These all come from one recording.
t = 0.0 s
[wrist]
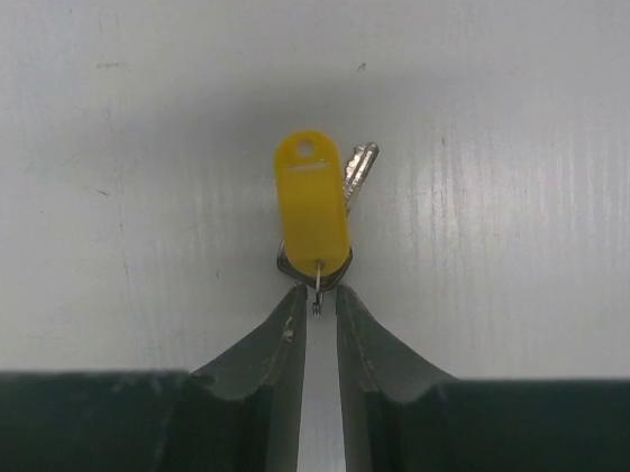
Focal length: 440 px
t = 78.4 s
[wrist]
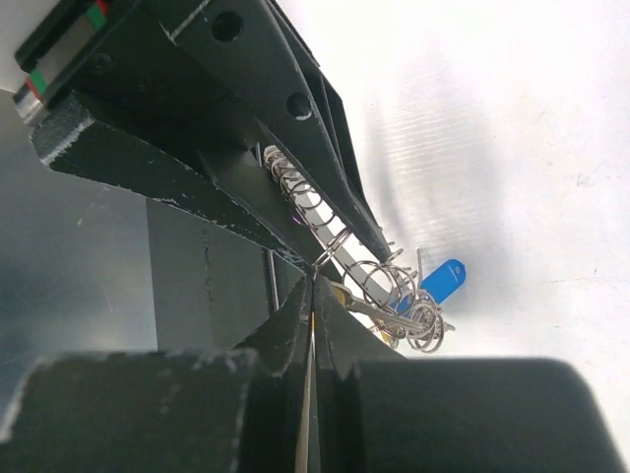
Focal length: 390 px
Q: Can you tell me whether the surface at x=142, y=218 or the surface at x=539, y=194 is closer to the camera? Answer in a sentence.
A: The surface at x=539, y=194 is closer to the camera.
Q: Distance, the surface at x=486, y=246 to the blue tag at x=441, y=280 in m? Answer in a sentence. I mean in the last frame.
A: My estimate is 0.05 metres.
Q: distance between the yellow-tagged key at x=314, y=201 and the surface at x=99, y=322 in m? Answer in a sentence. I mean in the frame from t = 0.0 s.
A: It's about 0.09 metres.
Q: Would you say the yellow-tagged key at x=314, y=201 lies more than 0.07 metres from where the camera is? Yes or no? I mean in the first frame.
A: yes
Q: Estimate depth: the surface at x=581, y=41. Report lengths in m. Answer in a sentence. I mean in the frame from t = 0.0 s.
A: The depth is 0.14 metres.
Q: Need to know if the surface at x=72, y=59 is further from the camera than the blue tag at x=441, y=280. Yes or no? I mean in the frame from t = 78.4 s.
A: no
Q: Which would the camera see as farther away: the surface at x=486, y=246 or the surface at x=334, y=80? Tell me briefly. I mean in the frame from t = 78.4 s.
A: The surface at x=334, y=80, I'd say.
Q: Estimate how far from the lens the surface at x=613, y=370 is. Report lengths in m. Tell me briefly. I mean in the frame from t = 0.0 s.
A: Roughly 0.15 metres from the viewpoint.
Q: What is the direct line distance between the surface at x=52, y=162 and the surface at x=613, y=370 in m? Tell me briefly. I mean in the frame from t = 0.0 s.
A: About 0.21 metres.
